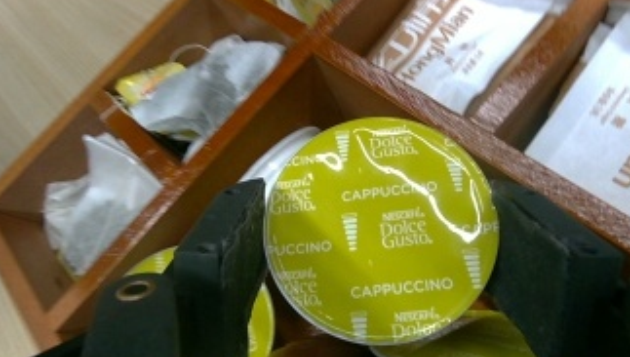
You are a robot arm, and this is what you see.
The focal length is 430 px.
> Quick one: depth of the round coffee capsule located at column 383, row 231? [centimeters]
8.0
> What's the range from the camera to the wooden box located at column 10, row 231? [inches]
6.3
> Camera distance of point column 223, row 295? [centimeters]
6.8
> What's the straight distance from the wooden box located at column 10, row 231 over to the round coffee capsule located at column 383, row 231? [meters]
0.147
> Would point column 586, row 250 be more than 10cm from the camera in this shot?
No
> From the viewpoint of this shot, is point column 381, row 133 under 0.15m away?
Yes
